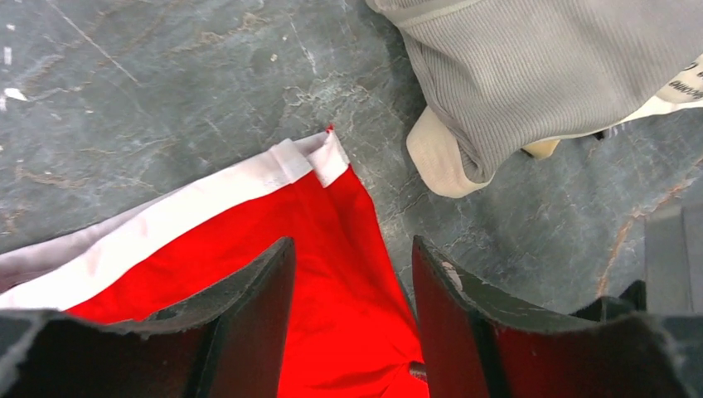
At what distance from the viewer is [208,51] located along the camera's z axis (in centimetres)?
18.2

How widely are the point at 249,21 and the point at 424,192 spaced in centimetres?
13.3

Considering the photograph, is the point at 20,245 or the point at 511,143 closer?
the point at 511,143

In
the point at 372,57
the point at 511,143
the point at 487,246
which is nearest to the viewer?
the point at 511,143

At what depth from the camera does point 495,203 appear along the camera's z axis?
222 millimetres

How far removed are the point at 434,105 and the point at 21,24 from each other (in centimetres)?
19.6

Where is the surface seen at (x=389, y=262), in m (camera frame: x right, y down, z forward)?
(0.019, 0.036, 0.208)

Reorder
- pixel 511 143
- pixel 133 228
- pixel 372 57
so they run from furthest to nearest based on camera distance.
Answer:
pixel 372 57, pixel 133 228, pixel 511 143

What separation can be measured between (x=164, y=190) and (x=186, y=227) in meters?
0.023

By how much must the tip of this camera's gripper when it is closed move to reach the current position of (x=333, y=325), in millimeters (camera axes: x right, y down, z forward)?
(-12, 54, 57)

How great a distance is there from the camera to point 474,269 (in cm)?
22.5

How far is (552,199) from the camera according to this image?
23.0 cm

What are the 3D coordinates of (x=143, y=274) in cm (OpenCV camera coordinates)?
(-10.9, 3.8, 18.2)

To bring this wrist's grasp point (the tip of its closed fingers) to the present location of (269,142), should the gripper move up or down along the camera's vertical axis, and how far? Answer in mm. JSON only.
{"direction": "up", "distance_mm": 50}

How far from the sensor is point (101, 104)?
0.578ft

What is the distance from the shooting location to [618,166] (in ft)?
0.776

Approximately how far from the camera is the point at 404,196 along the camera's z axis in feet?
0.691

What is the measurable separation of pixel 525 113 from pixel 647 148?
148 mm

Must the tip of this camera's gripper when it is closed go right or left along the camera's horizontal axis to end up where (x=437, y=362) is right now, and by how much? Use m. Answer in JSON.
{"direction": "right", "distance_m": 0.025}

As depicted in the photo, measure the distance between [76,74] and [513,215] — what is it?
25.1 centimetres

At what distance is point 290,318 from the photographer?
7.93 inches

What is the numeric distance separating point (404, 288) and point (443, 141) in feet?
0.304

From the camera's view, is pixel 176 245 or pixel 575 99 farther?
pixel 176 245

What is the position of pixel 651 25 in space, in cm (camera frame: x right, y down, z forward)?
(12.4, -7.4, 14.9)

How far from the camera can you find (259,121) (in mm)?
191

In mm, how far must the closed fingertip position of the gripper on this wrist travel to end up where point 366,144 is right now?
74
